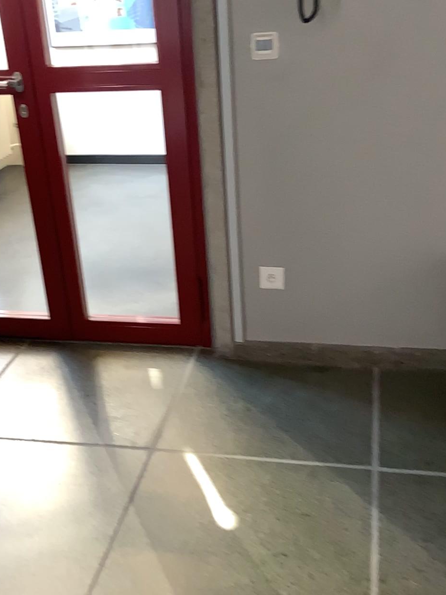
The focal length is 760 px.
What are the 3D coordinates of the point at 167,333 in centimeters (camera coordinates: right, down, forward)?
(-22, 14, 301)

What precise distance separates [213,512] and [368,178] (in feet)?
3.93

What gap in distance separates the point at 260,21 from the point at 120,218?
228 cm

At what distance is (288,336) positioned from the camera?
2.89 meters

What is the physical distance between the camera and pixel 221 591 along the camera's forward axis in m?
1.90

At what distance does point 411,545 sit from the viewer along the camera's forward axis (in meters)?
2.02

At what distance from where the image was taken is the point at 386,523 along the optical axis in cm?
209

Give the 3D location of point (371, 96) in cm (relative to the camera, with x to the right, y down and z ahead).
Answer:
(47, -64, 246)

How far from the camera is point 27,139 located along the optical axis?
9.19 ft

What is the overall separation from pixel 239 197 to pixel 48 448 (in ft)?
3.52

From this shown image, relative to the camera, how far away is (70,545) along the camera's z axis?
2.07 metres

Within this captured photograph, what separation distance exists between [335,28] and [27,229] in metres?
2.58

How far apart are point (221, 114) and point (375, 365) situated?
106 centimetres

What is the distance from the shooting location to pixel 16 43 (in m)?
2.63

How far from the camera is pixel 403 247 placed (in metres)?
2.65

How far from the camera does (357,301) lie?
2.77 metres

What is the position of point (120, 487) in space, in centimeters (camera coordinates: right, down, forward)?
(-31, 57, 229)

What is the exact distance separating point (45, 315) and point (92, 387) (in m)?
0.53
